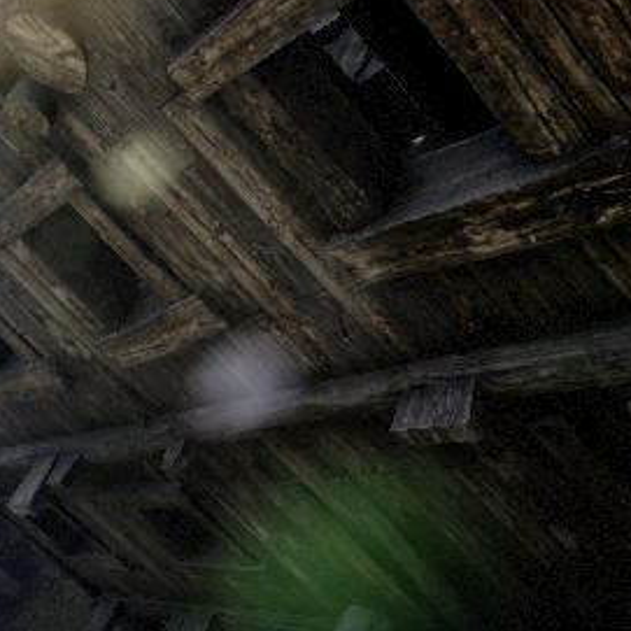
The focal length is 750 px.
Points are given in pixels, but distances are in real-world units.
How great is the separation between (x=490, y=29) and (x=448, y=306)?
4.83 feet

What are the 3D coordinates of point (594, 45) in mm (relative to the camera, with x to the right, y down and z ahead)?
(876, -883, 2545)

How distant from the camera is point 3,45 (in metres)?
3.34

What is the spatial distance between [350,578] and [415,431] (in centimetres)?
274

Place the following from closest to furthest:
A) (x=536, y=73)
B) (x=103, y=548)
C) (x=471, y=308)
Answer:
(x=536, y=73), (x=471, y=308), (x=103, y=548)

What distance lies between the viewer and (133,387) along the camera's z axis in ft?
18.3

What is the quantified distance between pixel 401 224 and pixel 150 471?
415 centimetres

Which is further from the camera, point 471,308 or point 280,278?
point 280,278

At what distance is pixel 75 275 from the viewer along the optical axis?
4.83 meters

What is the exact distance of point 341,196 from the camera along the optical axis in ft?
11.0

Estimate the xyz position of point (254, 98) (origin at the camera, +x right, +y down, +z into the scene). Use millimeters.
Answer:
(-267, -922, 3094)

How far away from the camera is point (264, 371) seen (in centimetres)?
470

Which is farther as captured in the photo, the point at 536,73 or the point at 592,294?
the point at 592,294

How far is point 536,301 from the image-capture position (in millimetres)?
3532

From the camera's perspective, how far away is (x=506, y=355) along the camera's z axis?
3.75 meters

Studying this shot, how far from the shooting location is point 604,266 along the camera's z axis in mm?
3261

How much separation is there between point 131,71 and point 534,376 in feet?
7.61

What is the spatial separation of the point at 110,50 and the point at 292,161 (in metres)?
0.98

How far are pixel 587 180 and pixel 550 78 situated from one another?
42 cm

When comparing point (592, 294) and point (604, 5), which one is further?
point (592, 294)

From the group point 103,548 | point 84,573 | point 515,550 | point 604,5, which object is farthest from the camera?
point 84,573

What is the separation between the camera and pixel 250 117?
3.18m

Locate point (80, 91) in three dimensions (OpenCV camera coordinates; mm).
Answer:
(-1164, -1109, 3467)
